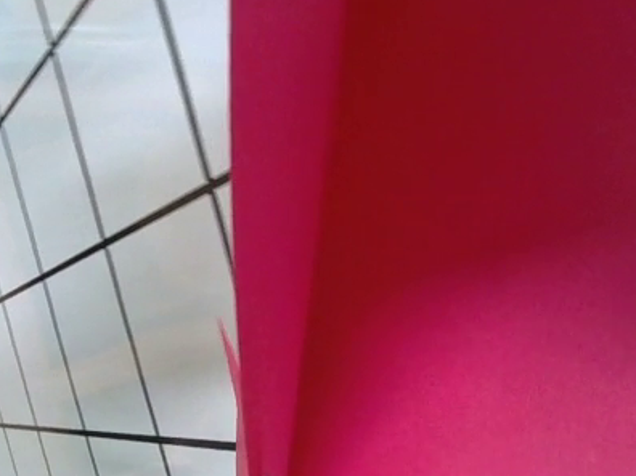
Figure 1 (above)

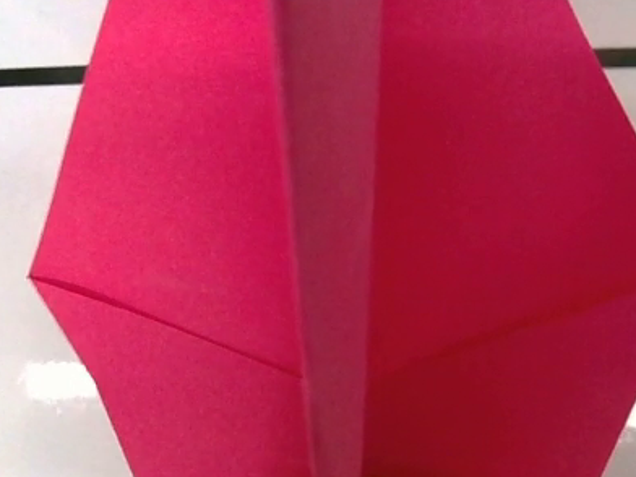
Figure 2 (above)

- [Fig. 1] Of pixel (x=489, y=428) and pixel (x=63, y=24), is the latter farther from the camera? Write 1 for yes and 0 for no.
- 1
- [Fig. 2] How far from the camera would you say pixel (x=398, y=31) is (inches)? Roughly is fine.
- I'd say 4 inches.
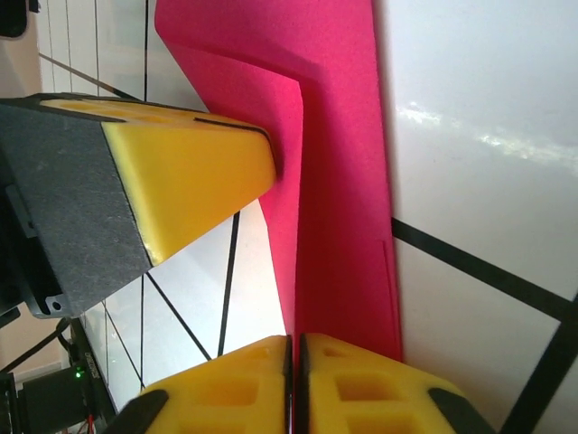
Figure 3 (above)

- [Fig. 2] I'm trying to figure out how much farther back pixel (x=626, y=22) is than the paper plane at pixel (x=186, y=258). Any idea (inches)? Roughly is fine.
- About 1 inch further away.
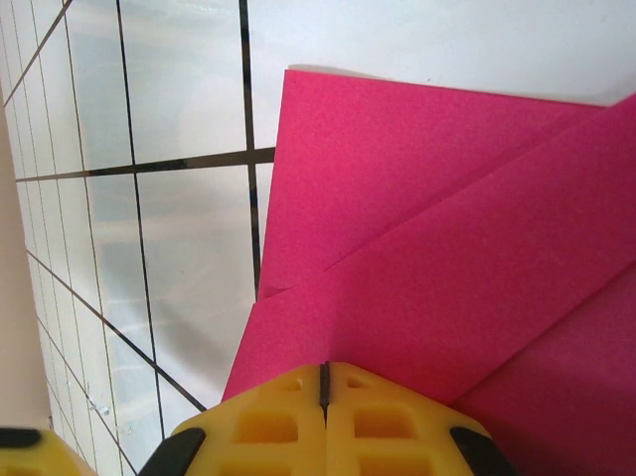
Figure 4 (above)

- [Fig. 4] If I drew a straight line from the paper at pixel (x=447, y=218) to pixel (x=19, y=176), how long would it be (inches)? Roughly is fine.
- Around 24 inches.
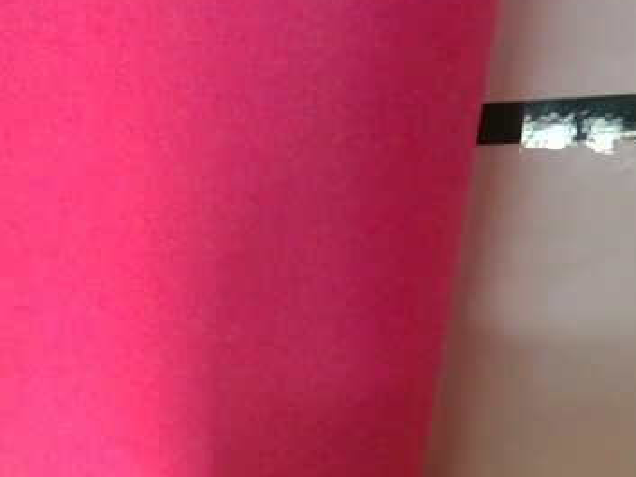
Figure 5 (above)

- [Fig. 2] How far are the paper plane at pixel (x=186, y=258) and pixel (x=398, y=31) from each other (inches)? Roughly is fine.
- Roughly 2 inches.
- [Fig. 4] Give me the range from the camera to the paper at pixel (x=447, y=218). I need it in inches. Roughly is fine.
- I'd say 3 inches.
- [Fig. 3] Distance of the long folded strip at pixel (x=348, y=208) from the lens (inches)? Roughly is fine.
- I'd say 3 inches.
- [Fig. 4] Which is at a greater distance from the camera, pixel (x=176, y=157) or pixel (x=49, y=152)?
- Pixel (x=49, y=152) is deeper.
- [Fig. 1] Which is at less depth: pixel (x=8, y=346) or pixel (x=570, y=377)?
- Pixel (x=570, y=377) is in front.
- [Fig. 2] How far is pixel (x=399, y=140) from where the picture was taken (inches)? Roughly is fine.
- The depth is 4 inches.
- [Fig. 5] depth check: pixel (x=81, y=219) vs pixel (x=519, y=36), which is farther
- Looks like pixel (x=81, y=219).
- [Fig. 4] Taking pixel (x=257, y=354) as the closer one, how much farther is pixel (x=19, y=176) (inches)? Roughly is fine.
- Around 16 inches, I think.
